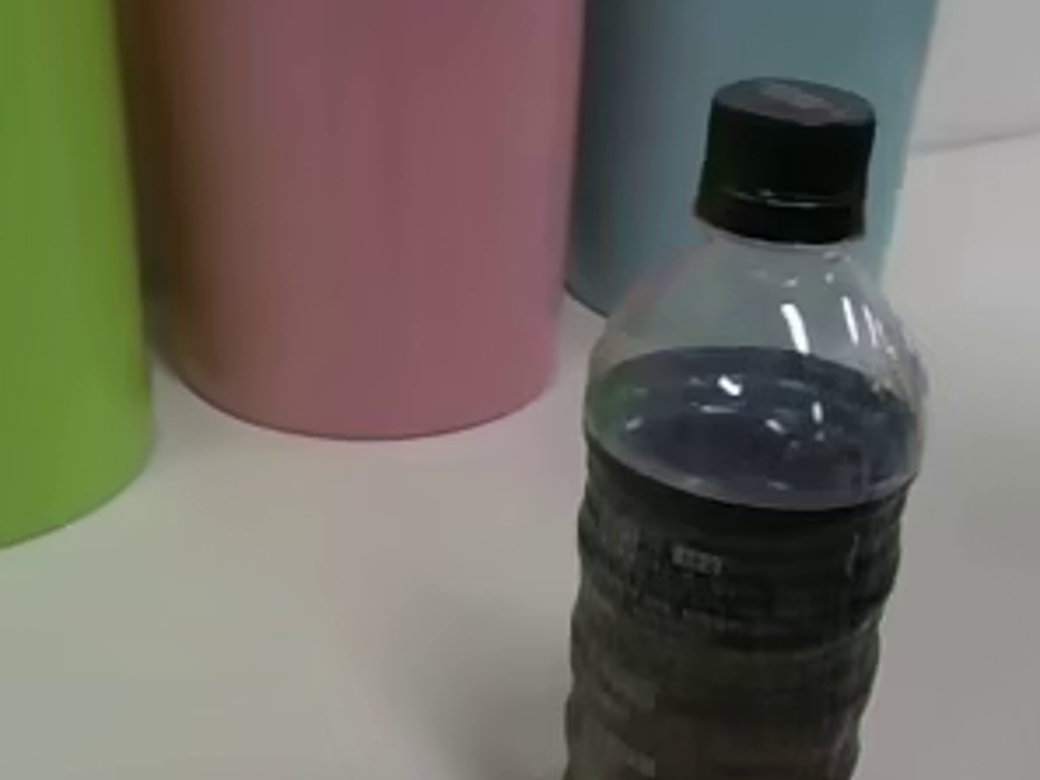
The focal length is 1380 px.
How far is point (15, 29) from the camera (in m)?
0.36
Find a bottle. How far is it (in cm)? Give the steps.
Position in the image: (744, 529)
Endpoints: (584, 500), (902, 518)
Span in the image = √((902 − 584)² + (518 − 500)²) = 319 px
Real span ≈ 6.3 cm
Distance from the camera = focal length × real span / span in the image = 1380 × 6.3 / 319 = 27.3 cm
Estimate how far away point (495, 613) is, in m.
0.42
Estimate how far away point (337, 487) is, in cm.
47.2
